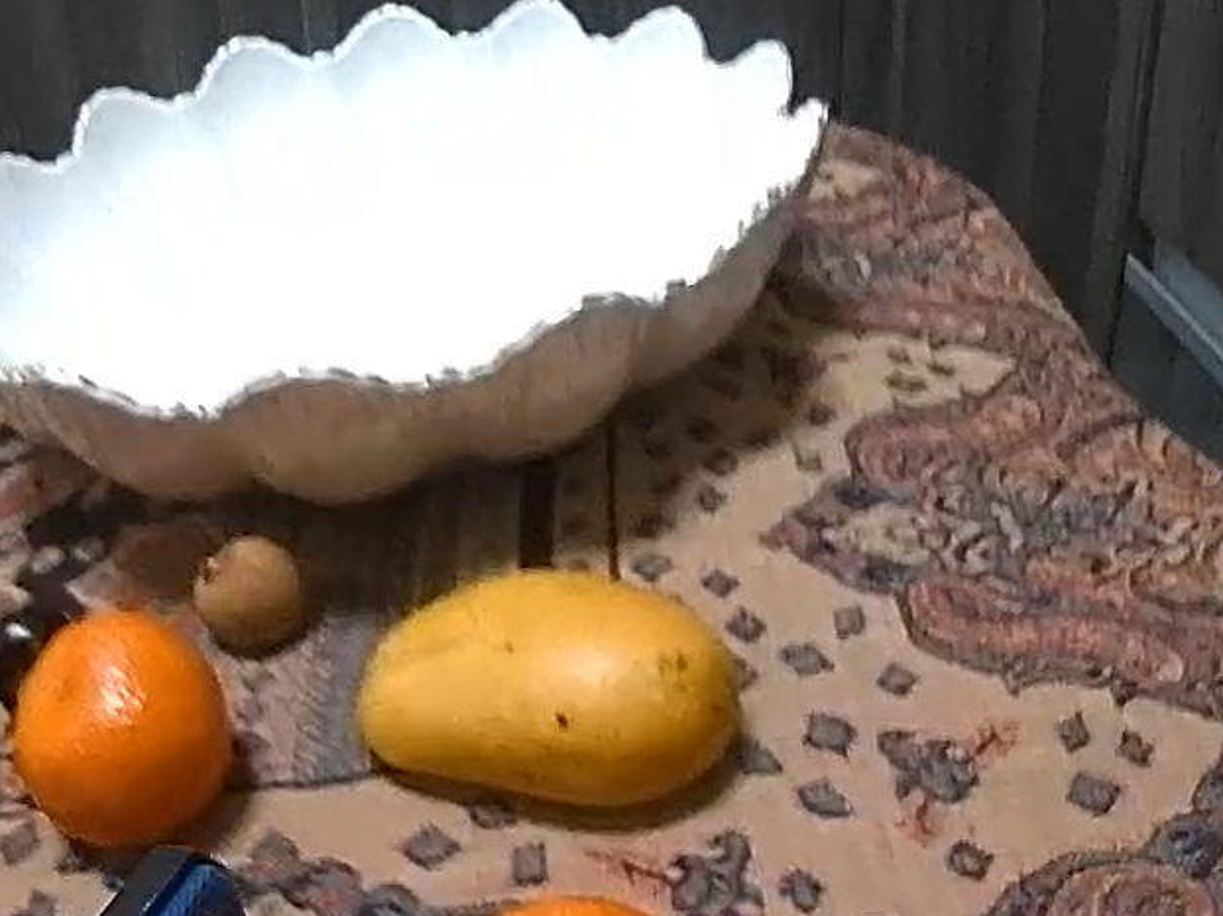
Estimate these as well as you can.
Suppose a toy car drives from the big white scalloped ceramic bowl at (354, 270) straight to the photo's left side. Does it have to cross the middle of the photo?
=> no
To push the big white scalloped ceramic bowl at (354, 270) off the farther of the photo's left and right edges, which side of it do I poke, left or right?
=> left
